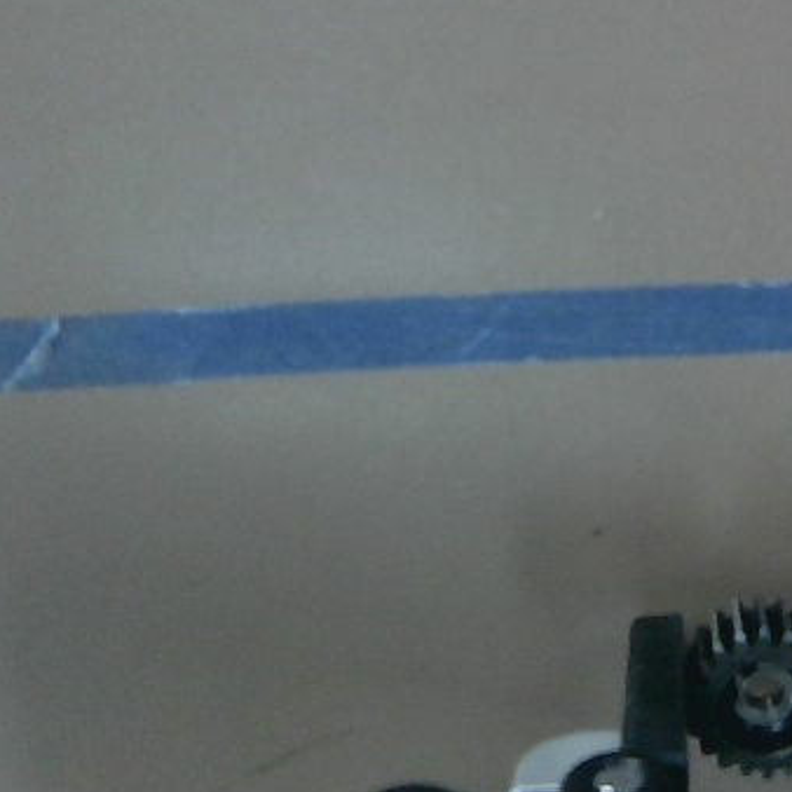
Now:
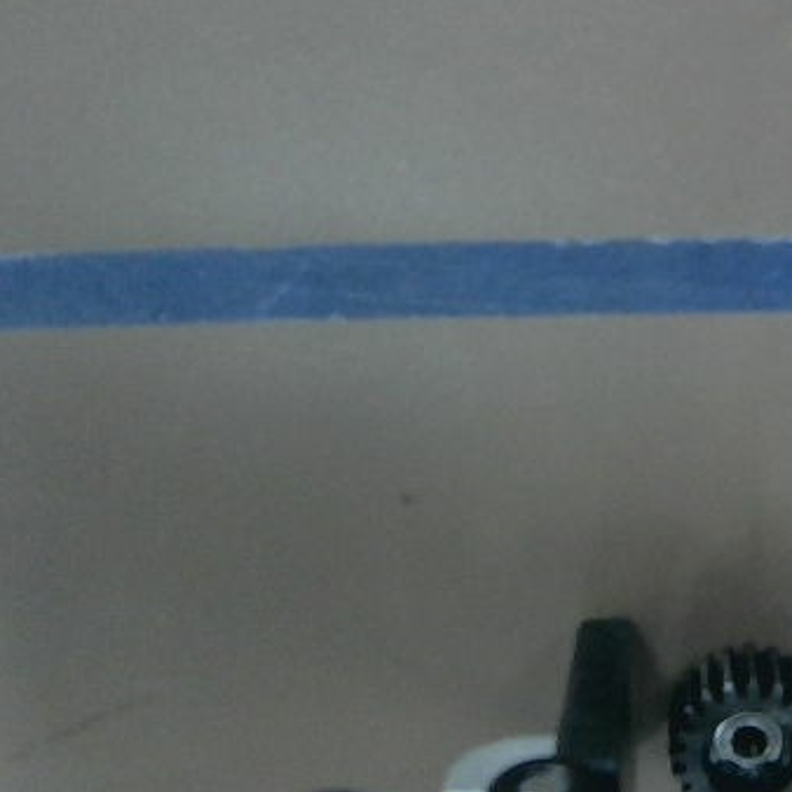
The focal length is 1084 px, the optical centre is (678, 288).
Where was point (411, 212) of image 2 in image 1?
[605, 258]
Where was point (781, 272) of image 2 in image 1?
out of view
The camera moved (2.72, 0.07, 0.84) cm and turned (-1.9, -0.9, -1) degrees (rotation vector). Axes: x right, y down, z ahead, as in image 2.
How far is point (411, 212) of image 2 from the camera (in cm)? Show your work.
In image 1: (605, 258)
Lens distortion: small
Corrected for the turn = (605, 258) rotated by (1.9, 0.9, 1) degrees = (623, 221)
Shift in x = 623 - 411 = 212 px
Pixels from centre = 623 - 678 = -55 px
Depth = (focal length * move right - pixels from centre * move ahead) / shift = (1084 * 2.72 - (-55) * 0.84) / 212 = (2948.48 - (-46.2)) / 212 = 2994.68 / 212 = 14.1 cm
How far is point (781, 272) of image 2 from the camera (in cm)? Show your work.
In image 1: out of view, so can't triangulate
Estimated depth ~ 14.3 cm
